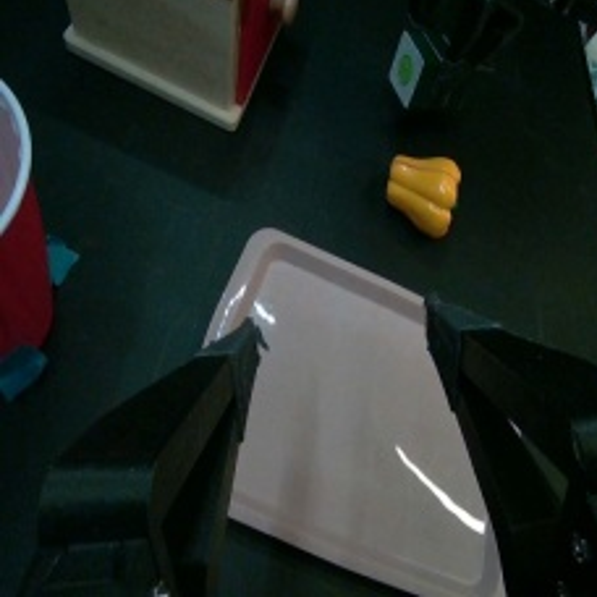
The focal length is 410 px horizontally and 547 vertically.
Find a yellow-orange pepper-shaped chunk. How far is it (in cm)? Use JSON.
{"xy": [428, 189], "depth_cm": 34.0}
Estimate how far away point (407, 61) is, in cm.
35.9
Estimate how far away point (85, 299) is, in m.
0.271
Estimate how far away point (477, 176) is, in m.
0.407
